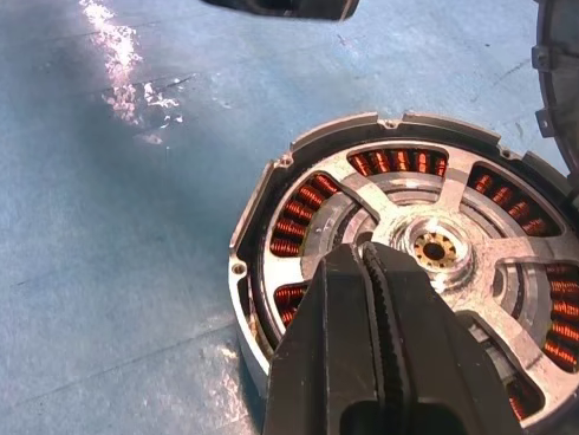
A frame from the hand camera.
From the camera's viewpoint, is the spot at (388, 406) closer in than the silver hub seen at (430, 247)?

yes

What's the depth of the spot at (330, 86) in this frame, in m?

about 0.181 metres

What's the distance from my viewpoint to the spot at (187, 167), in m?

about 0.154 metres

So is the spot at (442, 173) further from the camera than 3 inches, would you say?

yes

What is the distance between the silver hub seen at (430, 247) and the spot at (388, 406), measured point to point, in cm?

about 5.4 centimetres

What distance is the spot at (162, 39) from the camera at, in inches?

about 7.5 inches

